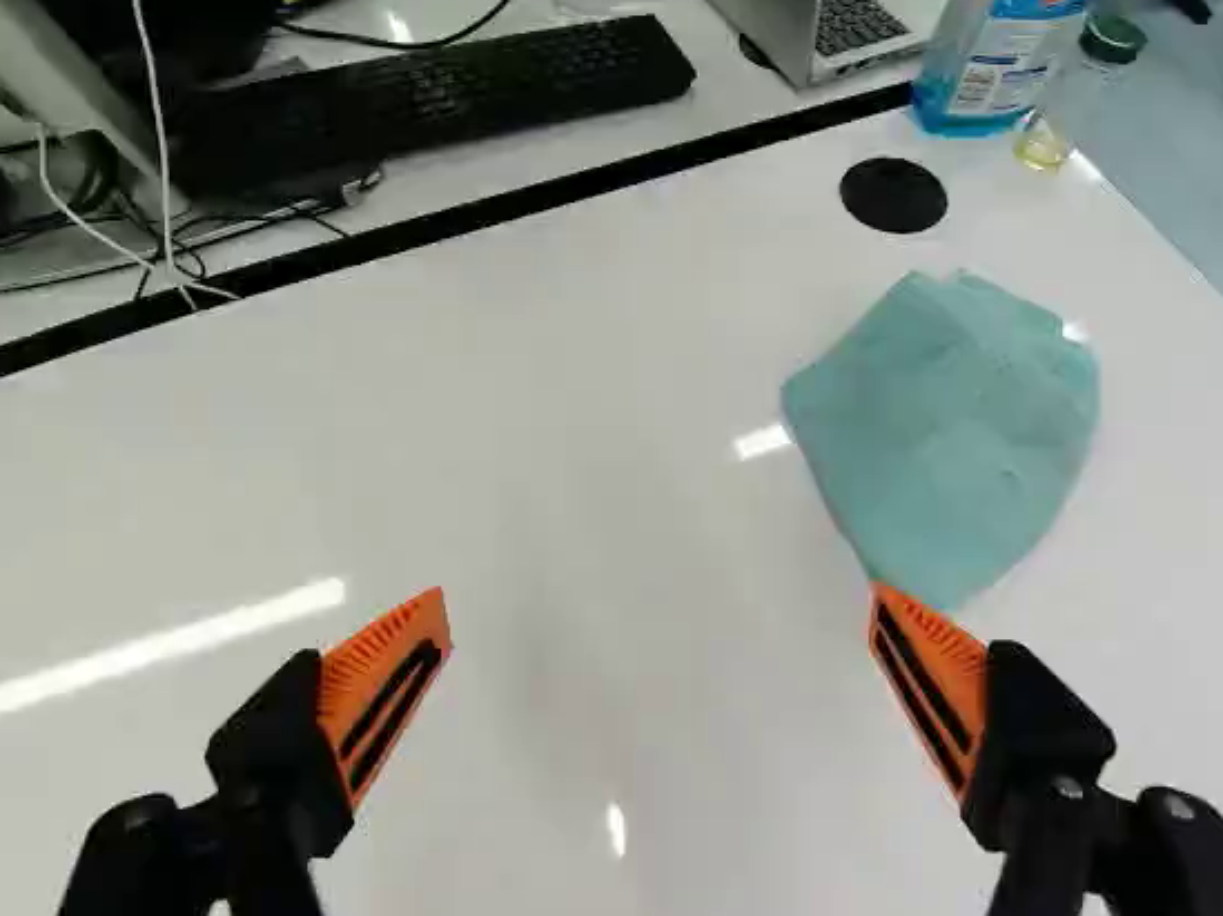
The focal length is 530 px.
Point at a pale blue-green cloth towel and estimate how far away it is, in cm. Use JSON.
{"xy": [950, 429], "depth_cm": 30.6}
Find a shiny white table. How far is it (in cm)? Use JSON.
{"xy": [595, 429], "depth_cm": 36.5}
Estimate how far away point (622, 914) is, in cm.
26.0
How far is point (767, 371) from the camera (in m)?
0.383
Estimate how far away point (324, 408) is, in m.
0.372
